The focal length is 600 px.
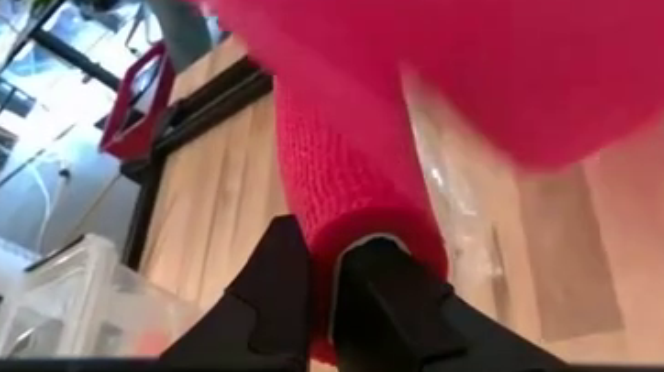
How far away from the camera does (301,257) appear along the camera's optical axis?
88 mm

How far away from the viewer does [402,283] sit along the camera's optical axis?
8.0cm

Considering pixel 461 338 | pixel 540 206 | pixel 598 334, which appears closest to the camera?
pixel 461 338

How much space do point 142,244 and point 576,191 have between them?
0.556 meters

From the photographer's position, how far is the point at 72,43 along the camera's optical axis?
3.205m

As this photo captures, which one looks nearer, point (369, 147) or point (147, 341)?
point (369, 147)

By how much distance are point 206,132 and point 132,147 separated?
201.2 cm

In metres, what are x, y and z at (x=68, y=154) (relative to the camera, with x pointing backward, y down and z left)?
(-3.666, -0.198, 1.712)

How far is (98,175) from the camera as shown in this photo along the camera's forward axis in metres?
3.112

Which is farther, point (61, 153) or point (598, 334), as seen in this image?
point (61, 153)

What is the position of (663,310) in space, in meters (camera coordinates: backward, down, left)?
(-0.335, 0.064, -0.169)

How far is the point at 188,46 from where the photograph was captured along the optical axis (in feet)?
8.027

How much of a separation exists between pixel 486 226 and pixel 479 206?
0.019 metres

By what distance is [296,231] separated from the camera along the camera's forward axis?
0.098 meters

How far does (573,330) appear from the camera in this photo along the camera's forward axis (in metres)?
0.360

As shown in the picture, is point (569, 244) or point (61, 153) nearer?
point (569, 244)

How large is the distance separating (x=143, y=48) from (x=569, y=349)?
3335mm

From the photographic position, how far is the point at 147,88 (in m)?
2.692

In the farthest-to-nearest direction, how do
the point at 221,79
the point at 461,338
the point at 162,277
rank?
the point at 221,79 → the point at 162,277 → the point at 461,338

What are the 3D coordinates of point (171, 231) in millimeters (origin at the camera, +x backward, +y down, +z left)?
(-736, 58, 204)

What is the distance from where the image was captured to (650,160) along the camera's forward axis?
375mm

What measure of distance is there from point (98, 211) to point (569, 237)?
2810mm

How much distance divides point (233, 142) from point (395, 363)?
67.9 cm
